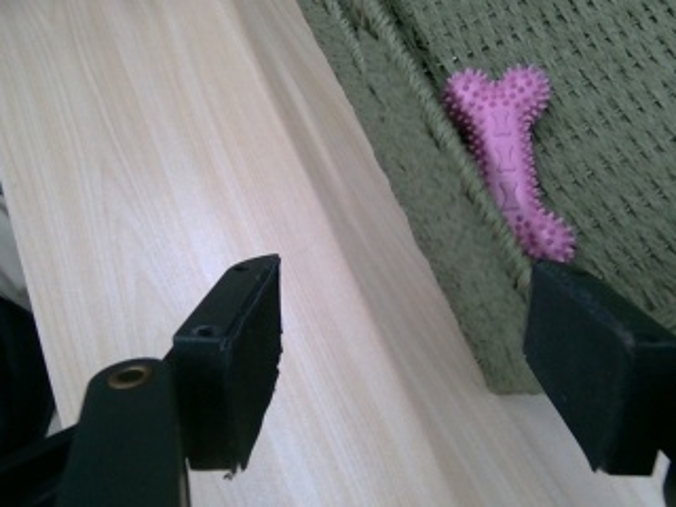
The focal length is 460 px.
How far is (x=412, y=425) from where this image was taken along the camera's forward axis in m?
0.233

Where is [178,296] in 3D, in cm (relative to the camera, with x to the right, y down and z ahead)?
(-9.4, 2.5, 27.5)

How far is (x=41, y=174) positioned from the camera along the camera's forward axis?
12.43 inches

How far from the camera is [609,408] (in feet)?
0.228

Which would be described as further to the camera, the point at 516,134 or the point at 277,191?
the point at 277,191

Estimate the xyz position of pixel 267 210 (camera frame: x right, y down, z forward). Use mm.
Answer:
(-43, -26, 281)

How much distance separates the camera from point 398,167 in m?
0.240

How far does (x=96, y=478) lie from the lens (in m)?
0.051

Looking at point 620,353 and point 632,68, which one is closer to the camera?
point 620,353

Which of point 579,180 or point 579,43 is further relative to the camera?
point 579,43

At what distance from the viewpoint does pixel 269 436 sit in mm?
244

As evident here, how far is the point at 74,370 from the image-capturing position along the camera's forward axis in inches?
10.74

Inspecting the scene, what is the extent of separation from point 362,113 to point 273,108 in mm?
66

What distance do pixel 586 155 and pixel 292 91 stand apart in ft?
0.602

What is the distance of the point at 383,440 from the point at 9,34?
1.303 feet

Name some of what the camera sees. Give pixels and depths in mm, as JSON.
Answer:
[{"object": "toy", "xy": [510, 159], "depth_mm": 228}]

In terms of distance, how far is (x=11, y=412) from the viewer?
0.342 m

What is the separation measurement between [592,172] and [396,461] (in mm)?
189
